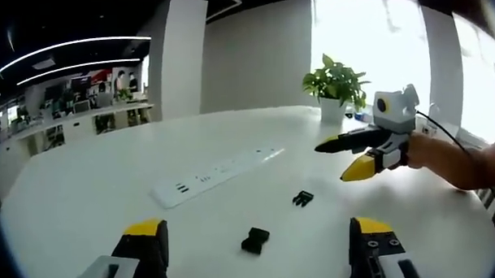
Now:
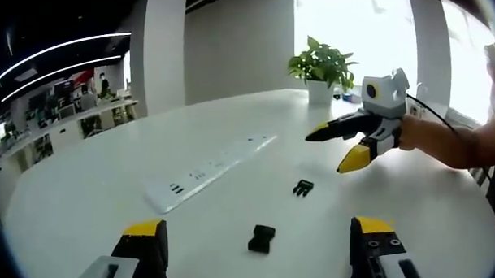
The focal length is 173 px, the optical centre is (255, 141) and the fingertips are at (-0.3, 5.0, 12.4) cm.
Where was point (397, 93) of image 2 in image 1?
[407, 109]
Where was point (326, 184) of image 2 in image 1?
[329, 197]
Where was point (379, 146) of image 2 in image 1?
[385, 159]
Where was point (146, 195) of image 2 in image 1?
[152, 191]
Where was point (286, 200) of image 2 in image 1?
[285, 208]
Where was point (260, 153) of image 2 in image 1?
[267, 163]
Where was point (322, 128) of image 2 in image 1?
[331, 139]
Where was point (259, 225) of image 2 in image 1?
[255, 228]
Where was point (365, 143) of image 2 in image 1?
[371, 154]
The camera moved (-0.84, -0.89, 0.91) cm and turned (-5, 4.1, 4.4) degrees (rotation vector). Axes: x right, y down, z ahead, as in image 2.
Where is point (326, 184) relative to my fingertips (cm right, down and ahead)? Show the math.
In image 1: (329, 197)
Lens distortion: too large to triangulate
Estimated depth ≈ 22.4 cm
Right of the camera ≈ 10.0 cm
Down from the camera ≈ 5.9 cm
Offset = (right, down, depth) - fingertips = (10.0, 5.9, 22.4) - (-0.3, 5.0, 12.4) = (10.3, 0.9, 10.0) cm
Between the fingers? no
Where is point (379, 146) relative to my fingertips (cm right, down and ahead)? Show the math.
In image 1: (385, 159)
Lens distortion: too large to triangulate
Estimated depth ≈ 19.4 cm
Right of the camera ≈ 17.1 cm
Down from the camera ≈ 0.7 cm
Offset = (right, down, depth) - fingertips = (17.1, 0.7, 19.4) - (-0.3, 5.0, 12.4) = (17.4, -4.3, 7.0) cm
Between the fingers? no
